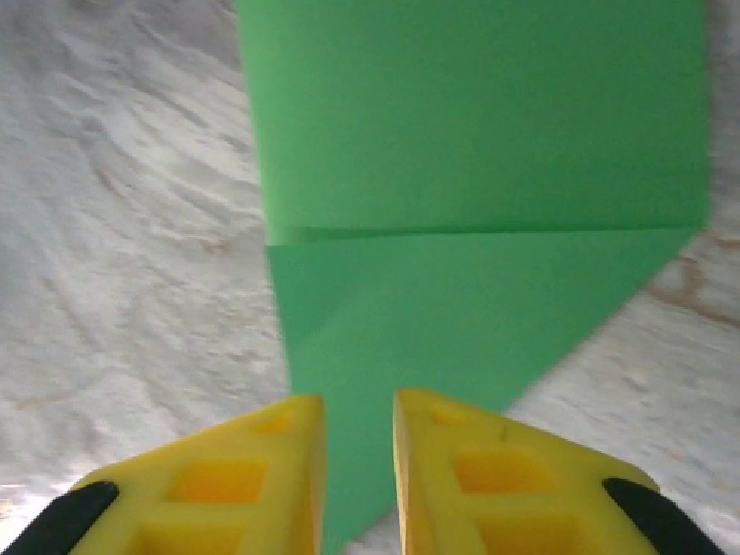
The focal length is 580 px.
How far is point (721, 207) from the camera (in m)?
0.115
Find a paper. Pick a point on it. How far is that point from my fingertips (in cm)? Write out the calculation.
Where the fingertips would meet: pixel (360, 418), depth ≈ 9.3 cm
Paper: pixel (470, 66), depth ≈ 13.4 cm
Ahead = object depth - fingertip depth = 13.4 - 9.3 = 4.1 cm
Right of the fingertips ≈ 2.6 cm
Down from the fingertips ≈ -6.6 cm
Total distance = √(ahead² + right² + down²) = √(4.1² + 2.6² + (-6.6)²) = 8.2 cm
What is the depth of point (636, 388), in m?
0.123
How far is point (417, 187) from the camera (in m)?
0.143
